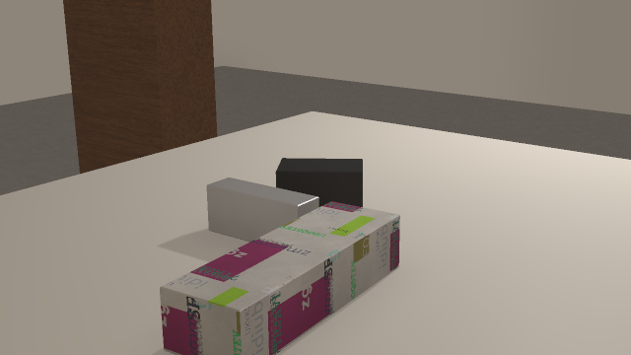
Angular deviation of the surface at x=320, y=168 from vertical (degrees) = 88
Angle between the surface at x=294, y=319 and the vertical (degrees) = 0
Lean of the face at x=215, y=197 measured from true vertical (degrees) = 0
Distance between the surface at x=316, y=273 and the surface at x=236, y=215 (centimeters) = 18
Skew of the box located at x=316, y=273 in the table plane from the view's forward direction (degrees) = 33
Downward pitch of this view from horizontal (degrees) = 17
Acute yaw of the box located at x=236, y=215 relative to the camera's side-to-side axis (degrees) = 36
